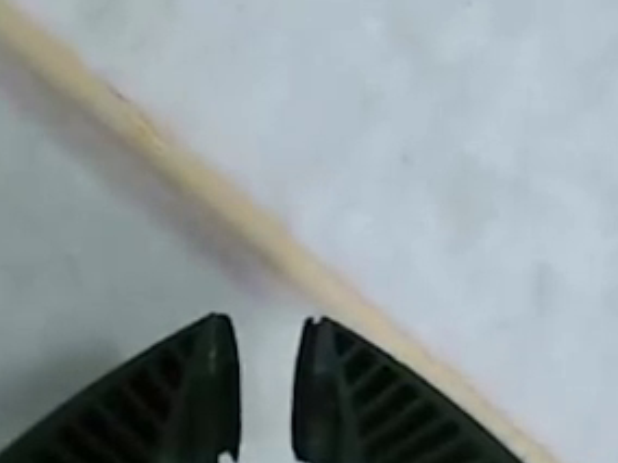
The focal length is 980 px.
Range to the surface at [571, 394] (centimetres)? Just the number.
17.4
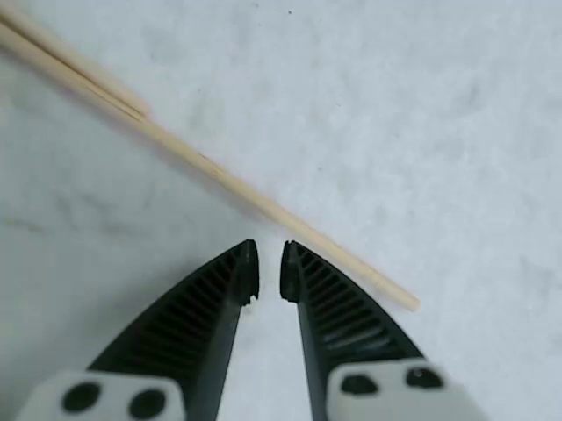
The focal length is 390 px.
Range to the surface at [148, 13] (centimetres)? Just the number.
14.8
